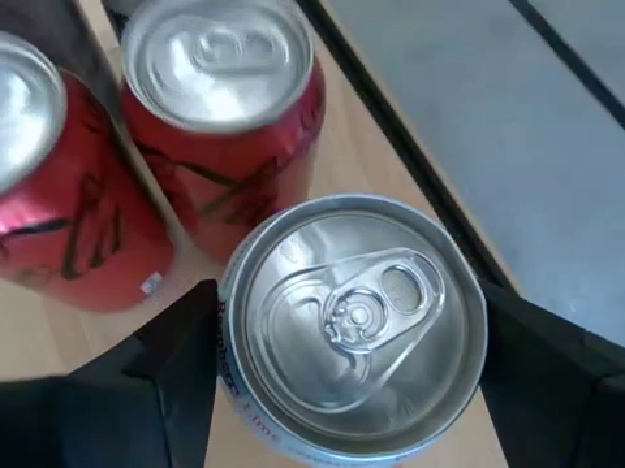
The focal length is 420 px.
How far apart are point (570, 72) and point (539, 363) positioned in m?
1.753

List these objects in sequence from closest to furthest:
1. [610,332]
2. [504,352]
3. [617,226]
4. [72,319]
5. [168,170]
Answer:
[504,352] → [168,170] → [72,319] → [610,332] → [617,226]

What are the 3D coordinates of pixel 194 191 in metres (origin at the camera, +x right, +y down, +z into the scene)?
(-0.038, -0.014, 0.134)

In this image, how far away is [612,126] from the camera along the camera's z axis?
4.653 ft

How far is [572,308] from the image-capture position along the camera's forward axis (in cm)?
118.1

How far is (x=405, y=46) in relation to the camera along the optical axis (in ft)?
4.852

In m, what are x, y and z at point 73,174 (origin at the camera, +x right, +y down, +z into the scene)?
(-0.065, -0.016, 0.112)

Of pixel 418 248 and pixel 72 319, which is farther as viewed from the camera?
pixel 72 319

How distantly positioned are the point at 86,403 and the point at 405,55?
1.590m

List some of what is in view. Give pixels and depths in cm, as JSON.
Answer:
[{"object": "pale pink aluminium can", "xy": [353, 319], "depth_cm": 9.2}]

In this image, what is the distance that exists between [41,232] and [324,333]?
0.086m

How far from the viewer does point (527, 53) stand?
1506mm

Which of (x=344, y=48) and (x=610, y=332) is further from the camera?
(x=610, y=332)

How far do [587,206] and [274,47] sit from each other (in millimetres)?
1450

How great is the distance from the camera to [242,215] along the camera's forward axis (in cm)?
14.7

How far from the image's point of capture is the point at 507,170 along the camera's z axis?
132.3 centimetres

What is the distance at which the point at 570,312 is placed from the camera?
1176 mm

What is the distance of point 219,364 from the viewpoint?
93 millimetres
